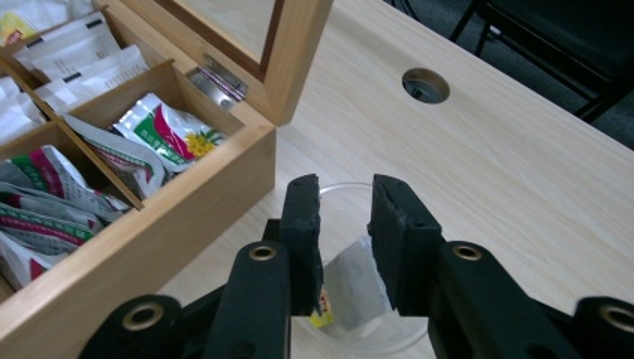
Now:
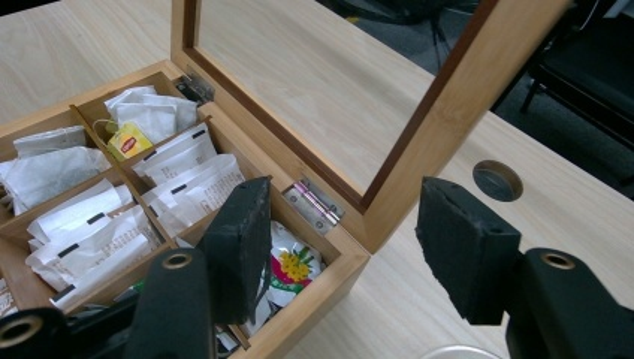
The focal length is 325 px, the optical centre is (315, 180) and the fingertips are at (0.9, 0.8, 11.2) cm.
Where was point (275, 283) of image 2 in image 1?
[181, 161]
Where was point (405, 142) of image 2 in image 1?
out of view
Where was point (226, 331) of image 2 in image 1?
[116, 193]
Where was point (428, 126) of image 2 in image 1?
out of view
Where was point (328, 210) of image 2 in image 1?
[233, 88]
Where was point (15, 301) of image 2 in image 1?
out of view
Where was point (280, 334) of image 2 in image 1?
[176, 196]
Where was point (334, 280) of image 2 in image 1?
[236, 148]
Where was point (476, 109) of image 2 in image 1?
out of view
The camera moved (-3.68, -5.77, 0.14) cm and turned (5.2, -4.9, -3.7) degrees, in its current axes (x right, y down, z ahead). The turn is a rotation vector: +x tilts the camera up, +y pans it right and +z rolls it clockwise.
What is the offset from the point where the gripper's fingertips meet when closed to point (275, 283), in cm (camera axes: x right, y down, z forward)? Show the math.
Match in image 1: (181, 161)
Lens distortion: small
With the camera's turn undone = (181, 161) rotated by (-5.2, 4.9, 3.7) degrees = (213, 183)
Disparity in y = 183 - 283 = -100 px
Pixels from centre = 183 - 180 = 3 px
Depth = (focal length * move down - pixels from centre * move ahead) / disparity = (325 * (-5.77) - 3 * 0.14) / (-100) = (-1875.25 - 0.42) / (-100) = -1875.67 / (-100) = 18.8 cm
Right of the camera = (x - centre x) * depth / focal length = (275 - 315) * 18.8 / 325 = -2.3 cm
Down from the camera = (y - centre y) * depth / focal length = (283 - 180) * 18.8 / 325 = 6.0 cm
From the fingertips = (right, down, depth) - fingertips = (-2.3, 6.0, 18.8) - (0.9, 0.8, 11.2) = (-3.2, 5.2, 7.6) cm
Is that point where the fingertips would close? no
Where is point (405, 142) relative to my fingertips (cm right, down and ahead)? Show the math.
Match in image 1: out of view, so can't triangulate
Estimated depth ~ 15.0 cm
Right of the camera = (x - centre x) * depth / focal length = (405 - 315) * 15.0 / 325 = 4.2 cm
Down from the camera = (y - centre y) * depth / focal length = (142 - 180) * 15.0 / 325 = -1.8 cm
From the fingertips = (right, down, depth) - fingertips = (4.2, -1.8, 15.0) - (0.9, 0.8, 11.2) = (3.3, -2.6, 3.8) cm
Is that point where the fingertips would close? no
